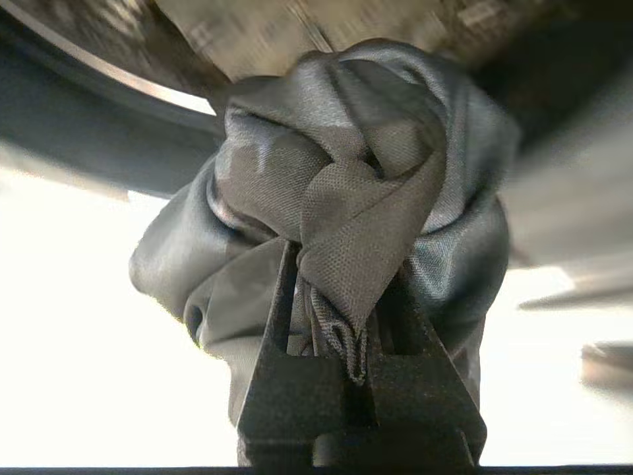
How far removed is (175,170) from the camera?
0.373 metres

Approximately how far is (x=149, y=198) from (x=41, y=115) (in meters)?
0.103

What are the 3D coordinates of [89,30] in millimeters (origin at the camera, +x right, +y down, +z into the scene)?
(-196, -179, 354)

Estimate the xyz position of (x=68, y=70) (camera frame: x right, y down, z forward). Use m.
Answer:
(-0.206, -0.139, 0.341)

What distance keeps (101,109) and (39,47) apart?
62mm

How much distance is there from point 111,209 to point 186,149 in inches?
3.53

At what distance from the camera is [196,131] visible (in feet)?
1.287

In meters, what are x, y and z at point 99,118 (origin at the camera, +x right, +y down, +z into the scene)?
(-0.187, -0.103, 0.356)

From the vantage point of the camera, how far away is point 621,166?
22.4 centimetres

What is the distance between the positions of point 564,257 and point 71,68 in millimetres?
410

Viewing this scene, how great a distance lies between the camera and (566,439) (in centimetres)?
62.8

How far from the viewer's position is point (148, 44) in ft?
1.283

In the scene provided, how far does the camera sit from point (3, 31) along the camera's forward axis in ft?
0.984

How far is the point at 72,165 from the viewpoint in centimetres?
33.4

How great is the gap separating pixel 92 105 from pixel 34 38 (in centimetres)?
6.2

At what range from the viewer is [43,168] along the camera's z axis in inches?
13.11

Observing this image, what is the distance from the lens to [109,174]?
34.9cm

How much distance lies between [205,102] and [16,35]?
6.02 inches
